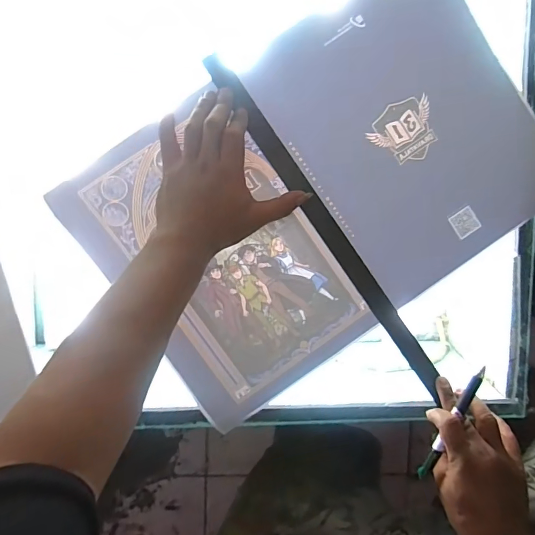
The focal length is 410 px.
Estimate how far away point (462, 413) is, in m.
0.430
